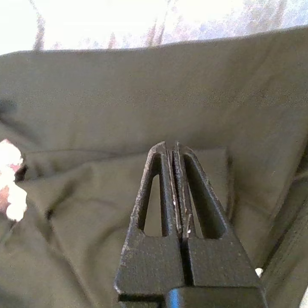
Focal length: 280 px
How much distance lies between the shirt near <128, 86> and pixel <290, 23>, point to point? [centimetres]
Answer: The direct distance between the shirt near <128, 86> and pixel <290, 23> works out to 10.3 centimetres.
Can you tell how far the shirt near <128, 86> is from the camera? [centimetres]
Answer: The shirt near <128, 86> sits 18.3 centimetres from the camera.
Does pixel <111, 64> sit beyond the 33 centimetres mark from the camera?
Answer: No
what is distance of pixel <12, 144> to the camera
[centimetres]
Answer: In this image, the depth of pixel <12, 144> is roughly 23.3 centimetres.
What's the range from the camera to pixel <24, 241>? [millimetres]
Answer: Pixel <24, 241> sits 221 millimetres from the camera.
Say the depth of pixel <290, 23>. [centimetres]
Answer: The distance between the lens and pixel <290, 23> is 16.1 centimetres.
